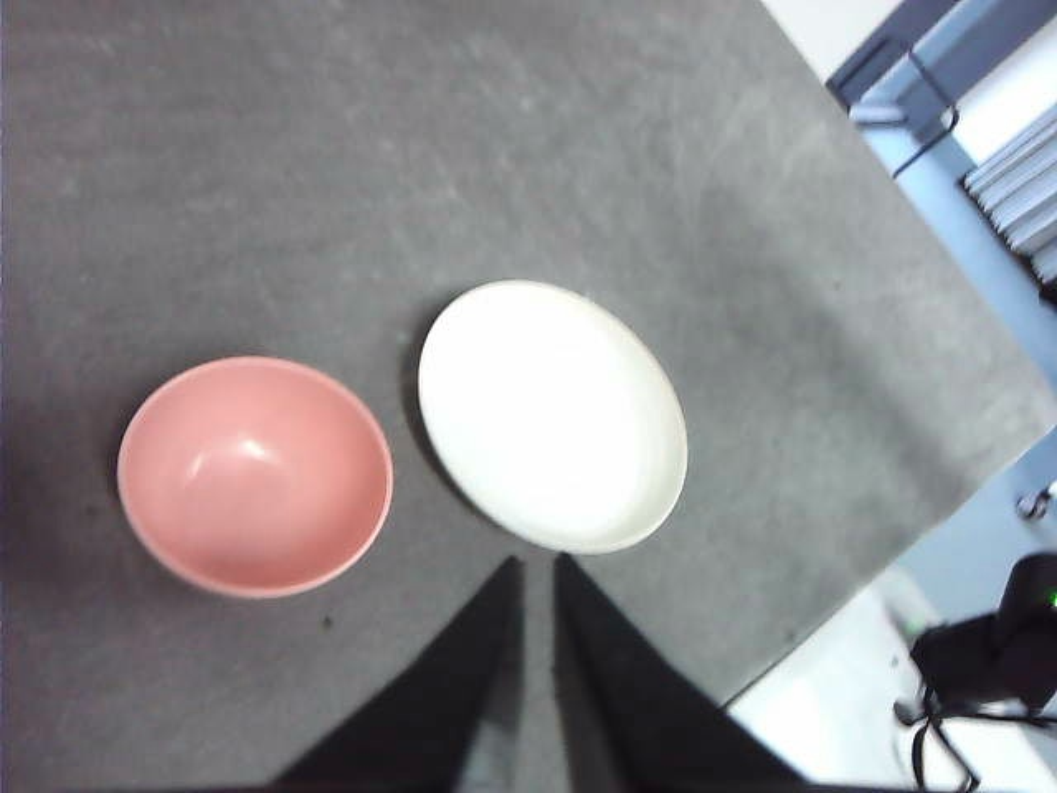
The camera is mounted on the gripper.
1. Tell me how wide the plate is. Use mm.
202 millimetres
2. I'm trying to figure out if the bowl or the plate is closer to the camera. Which?
the bowl
